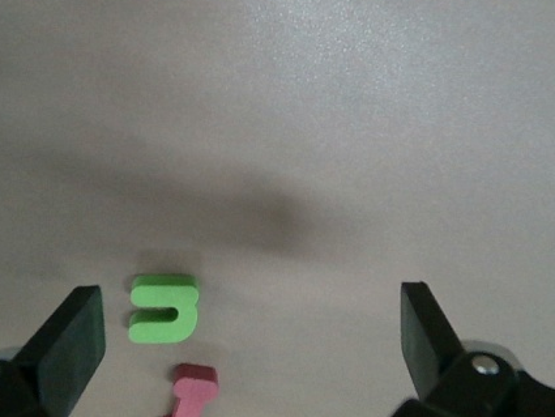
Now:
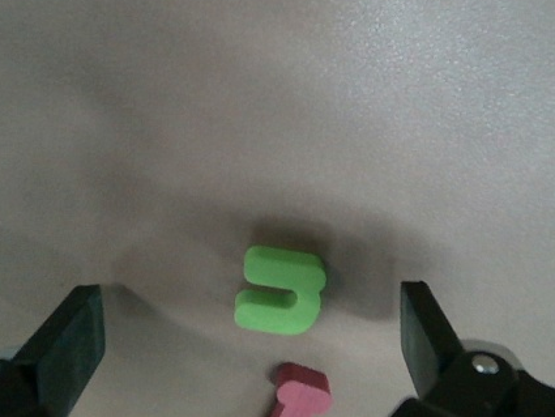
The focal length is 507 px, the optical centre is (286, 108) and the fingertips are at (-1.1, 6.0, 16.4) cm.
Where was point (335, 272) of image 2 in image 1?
[209, 285]
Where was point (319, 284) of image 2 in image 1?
[194, 299]
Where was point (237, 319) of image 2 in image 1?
[130, 336]
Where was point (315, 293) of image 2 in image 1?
[192, 306]
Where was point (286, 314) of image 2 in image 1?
[171, 326]
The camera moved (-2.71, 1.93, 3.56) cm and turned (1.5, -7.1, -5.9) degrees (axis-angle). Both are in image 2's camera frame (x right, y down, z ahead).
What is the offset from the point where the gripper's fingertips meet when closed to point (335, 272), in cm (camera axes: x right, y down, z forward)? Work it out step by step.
Match in image 1: (209, 285)
Lens distortion: small
With the camera's turn undone = (209, 285) rotated by (-1.5, 7.1, 5.9) degrees = (254, 292)
Parallax in x = 254 - 335 = -81 px
Pixels from centre = 254 - 286 = -32 px
Depth = (focal length * move right - pixels from centre * move ahead) / parallax = (507 * (-2.71) - (-32) * 3.56) / (-81) = (-1373.97 - (-113.92)) / (-81) = -1260.05 / (-81) = 15.6 cm
Right of the camera = (x - centre x) * depth / focal length = (335 - 286) * 15.6 / 507 = 1.5 cm
Down from the camera = (y - centre y) * depth / focal length = (272 - 108) * 15.6 / 507 = 5.0 cm
Offset = (right, down, depth) - fingertips = (1.5, 5.0, 15.6) - (-1.1, 6.0, 16.4) = (2.6, -1.0, -0.8) cm
Between the fingers? maybe
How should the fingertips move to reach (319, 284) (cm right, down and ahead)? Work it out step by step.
Match in image 1: (194, 299)
Lens distortion: small
With the camera's turn undone = (194, 299) rotated by (-1.5, 7.1, 5.9) degrees = (238, 304)
Parallax in x = 238 - 319 = -81 px
Pixels from centre = 238 - 286 = -48 px
Depth = (focal length * move right - pixels from centre * move ahead) / parallax = (507 * (-2.71) - (-48) * 3.56) / (-81) = (-1373.97 - (-170.88)) / (-81) = -1203.09 / (-81) = 14.9 cm
Right of the camera = (x - centre x) * depth / focal length = (319 - 286) * 14.9 / 507 = 1.0 cm
Down from the camera = (y - centre y) * depth / focal length = (284 - 108) * 14.9 / 507 = 5.2 cm
Offset = (right, down, depth) - fingertips = (1.0, 5.2, 14.9) - (-1.1, 6.0, 16.4) = (2.1, -0.8, -1.5) cm
Between the fingers? maybe
